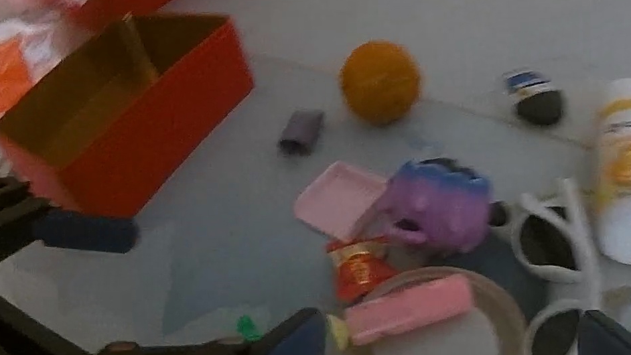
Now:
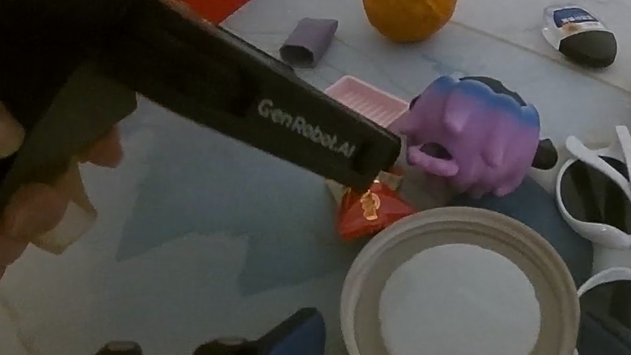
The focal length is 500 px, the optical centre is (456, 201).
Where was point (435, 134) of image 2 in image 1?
[405, 212]
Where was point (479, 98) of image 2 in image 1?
[436, 179]
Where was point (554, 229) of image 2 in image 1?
[514, 273]
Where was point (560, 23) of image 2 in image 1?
[513, 90]
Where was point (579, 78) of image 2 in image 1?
[532, 136]
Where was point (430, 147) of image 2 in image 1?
[402, 222]
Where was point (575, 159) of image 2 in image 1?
[528, 213]
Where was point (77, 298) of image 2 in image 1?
out of view
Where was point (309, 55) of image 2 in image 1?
[302, 146]
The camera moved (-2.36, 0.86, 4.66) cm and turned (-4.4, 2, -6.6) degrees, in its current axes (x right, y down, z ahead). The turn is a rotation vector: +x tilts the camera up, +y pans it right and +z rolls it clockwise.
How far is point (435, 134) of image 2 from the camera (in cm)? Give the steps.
Same point in image 1: (405, 212)
Lens distortion: small
With the camera's turn undone = (405, 212) rotated by (4.4, -2, 6.6) degrees = (389, 167)
Shift in x = 389 - 435 = -46 px
Pixels from centre = 389 - 456 = -67 px
Depth = (focal length * move right - pixels from centre * move ahead) / shift = (500 * (-2.36) - (-67) * 4.66) / (-46) = (-1180 - (-312.22)) / (-46) = -867.78 / (-46) = 18.9 cm
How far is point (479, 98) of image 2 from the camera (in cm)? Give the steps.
Same point in image 1: (436, 179)
Lens distortion: small
With the camera's turn undone = (436, 179) rotated by (4.4, -2, 6.6) degrees = (423, 137)
Shift in x = 423 - 479 = -56 px
Pixels from centre = 423 - 456 = -33 px
Depth = (focal length * move right - pixels from centre * move ahead) / shift = (500 * (-2.36) - (-33) * 4.66) / (-56) = (-1180 - (-153.78)) / (-56) = -1026.22 / (-56) = 18.3 cm
